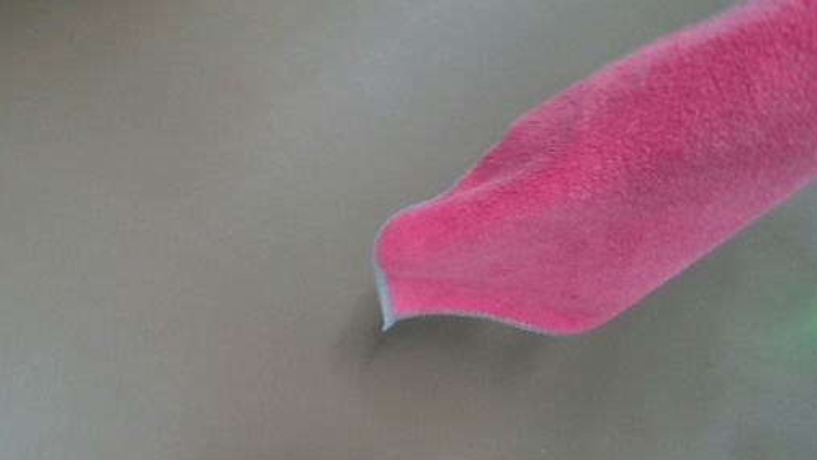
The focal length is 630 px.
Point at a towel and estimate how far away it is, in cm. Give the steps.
Position in the image: (643, 189)
Endpoints: (575, 86), (690, 263)
Apparent size = √((690 - 575)² + (263 - 86)²) = 211 px
Actual size ≈ 9.5 cm
Depth = focal length · actual size / apparent size = 630 · 9.5 / 211 = 28.4 cm
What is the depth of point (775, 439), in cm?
56.8
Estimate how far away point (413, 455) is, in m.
0.428
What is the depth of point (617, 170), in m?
0.259
